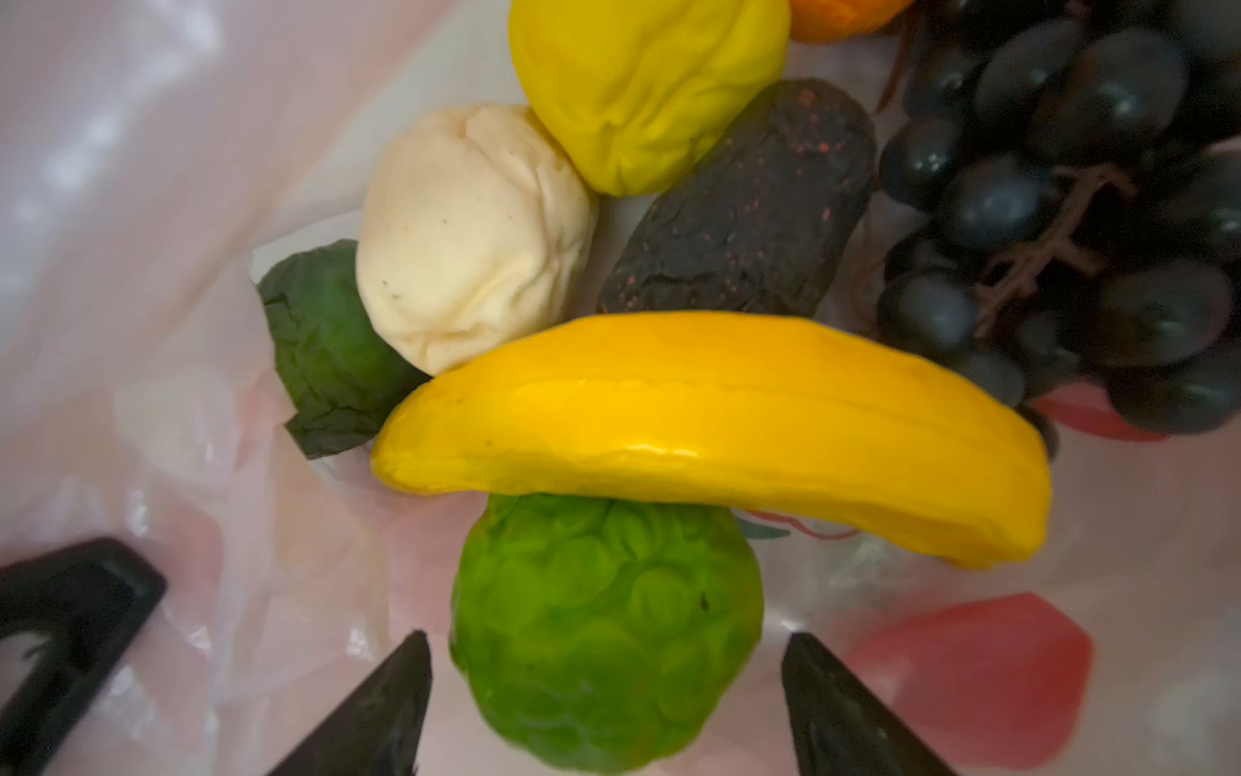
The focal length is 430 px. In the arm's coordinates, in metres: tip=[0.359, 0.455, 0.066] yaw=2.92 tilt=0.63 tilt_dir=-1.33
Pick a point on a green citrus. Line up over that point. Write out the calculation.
Green citrus: pixel (605, 625)
Where the gripper would land: (602, 660)
Error right in the image ~ 0.005 m
Error up in the image ~ 0.012 m
Image right, in the arm's axes = (cos(yaw), sin(yaw)) = (cos(2.92), sin(2.92)) = (-0.976, 0.220)
Image up, in the arm's axes = (-sin(yaw), cos(yaw)) = (-0.220, -0.976)
Move = error right * image right + error up * image up = 0.005 * (-0.976, 0.220) + 0.012 * (-0.220, -0.976) = (-0.008, -0.011) m
Goal = tip + move = (0.359, 0.455) + (-0.008, -0.011) = (0.351, 0.444) m
Distance to move = sqrt((-0.008)**2 + (-0.011)**2) = 0.014 m
Already lined up (within 0.02 m)? 0.014 < 0.02, so yes
